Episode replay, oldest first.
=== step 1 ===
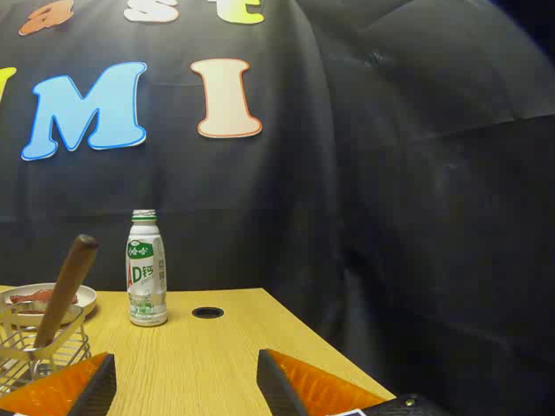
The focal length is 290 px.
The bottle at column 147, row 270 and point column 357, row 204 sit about 544 mm from each other.
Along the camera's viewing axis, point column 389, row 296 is 630 mm out.
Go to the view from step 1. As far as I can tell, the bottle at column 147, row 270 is 373 mm from the camera.
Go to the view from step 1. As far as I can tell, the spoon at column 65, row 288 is 122 mm from the camera.
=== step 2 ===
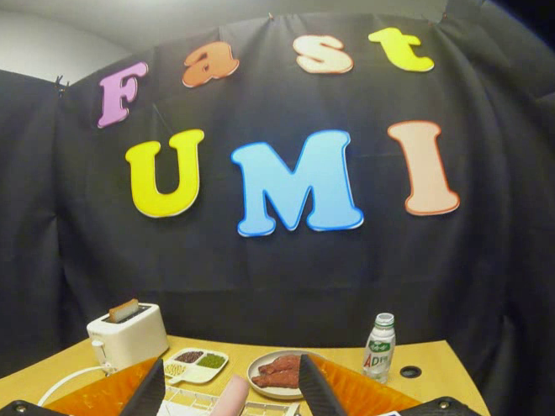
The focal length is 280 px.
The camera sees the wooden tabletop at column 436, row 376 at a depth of 427 mm.
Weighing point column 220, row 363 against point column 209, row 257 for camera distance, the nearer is point column 220, row 363.
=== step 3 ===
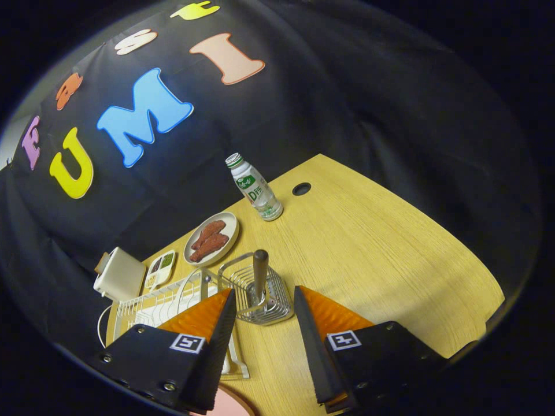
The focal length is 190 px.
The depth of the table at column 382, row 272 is 221 mm.
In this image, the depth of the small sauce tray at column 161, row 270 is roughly 507 mm.
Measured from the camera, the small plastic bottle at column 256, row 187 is 397 mm away.
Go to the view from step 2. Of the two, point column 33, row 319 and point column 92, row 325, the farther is point column 33, row 319.
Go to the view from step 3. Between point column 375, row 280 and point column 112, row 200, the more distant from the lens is point column 112, row 200.
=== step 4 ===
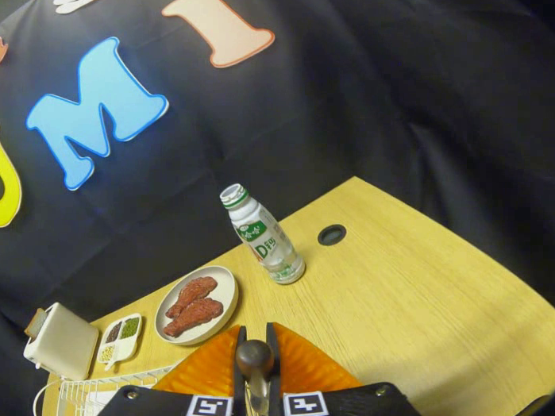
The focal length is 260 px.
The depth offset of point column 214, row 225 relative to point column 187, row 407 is 569 mm.
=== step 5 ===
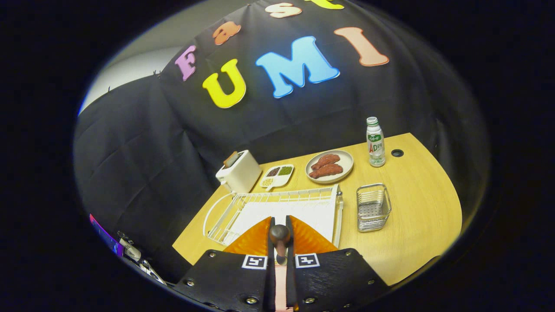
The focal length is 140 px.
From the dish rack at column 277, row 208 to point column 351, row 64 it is 786 mm.
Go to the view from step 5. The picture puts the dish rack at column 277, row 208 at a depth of 458 mm.
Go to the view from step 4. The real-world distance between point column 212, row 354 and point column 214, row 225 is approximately 539 mm.
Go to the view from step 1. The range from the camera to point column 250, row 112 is 761 mm.
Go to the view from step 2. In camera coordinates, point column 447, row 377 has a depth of 407 mm.
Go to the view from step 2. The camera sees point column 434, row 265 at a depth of 684 mm.
